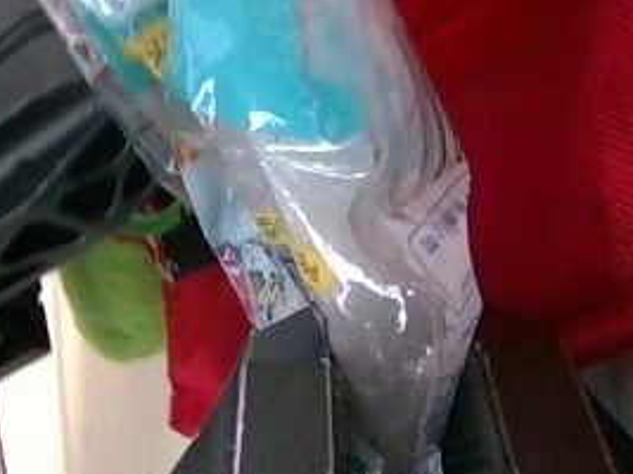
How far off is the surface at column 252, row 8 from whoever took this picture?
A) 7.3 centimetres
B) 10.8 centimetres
A)
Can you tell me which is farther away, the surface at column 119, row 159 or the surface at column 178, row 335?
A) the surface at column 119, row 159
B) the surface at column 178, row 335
B)
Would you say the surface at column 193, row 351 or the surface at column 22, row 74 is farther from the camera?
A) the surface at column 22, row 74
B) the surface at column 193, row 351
B)
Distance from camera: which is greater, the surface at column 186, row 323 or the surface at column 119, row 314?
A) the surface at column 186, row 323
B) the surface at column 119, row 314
B)
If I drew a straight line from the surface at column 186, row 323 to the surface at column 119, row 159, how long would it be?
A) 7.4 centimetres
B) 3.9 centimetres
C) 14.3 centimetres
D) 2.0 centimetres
B)
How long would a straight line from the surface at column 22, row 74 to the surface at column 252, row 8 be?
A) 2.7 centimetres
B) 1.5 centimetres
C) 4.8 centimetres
C)
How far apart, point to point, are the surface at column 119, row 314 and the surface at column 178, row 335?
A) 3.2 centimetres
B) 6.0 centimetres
A)
